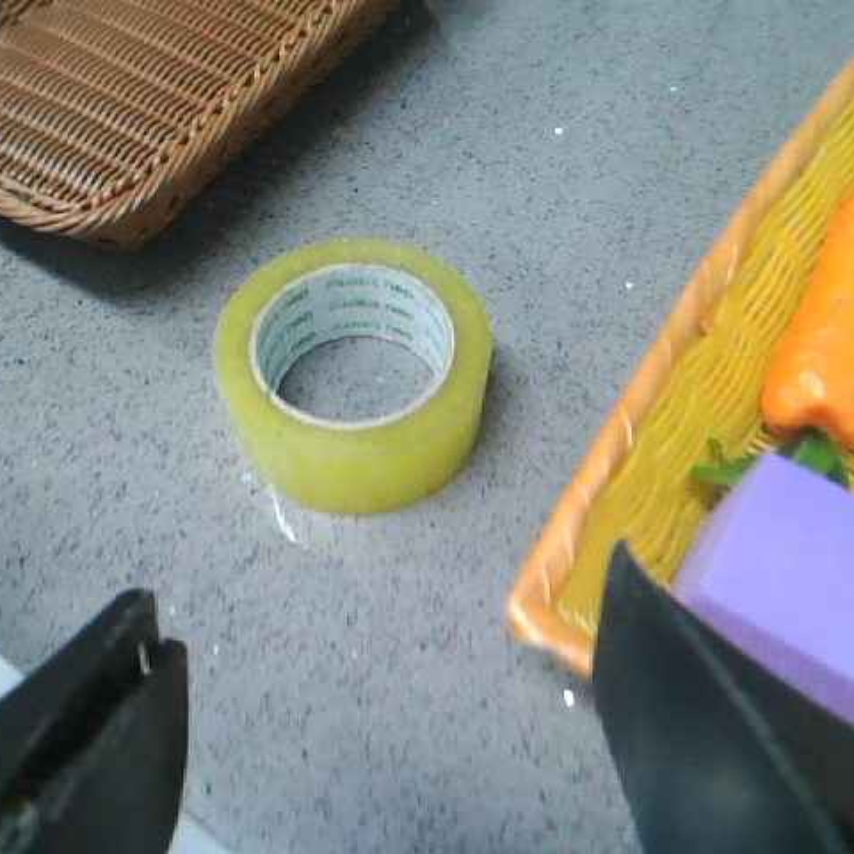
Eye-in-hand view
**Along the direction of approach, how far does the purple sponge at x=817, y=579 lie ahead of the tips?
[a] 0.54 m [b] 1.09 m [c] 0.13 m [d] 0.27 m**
c

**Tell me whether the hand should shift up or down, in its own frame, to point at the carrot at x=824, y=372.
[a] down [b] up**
a

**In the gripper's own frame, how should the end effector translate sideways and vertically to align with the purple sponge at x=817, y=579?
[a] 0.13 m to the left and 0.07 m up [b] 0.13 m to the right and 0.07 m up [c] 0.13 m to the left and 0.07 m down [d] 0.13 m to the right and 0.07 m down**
d

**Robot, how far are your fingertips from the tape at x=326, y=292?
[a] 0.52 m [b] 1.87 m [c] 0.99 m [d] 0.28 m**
d

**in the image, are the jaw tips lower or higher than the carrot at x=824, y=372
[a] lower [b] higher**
a

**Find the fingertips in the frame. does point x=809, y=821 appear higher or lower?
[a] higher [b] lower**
b

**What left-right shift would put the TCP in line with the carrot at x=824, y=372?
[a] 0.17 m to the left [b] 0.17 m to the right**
b

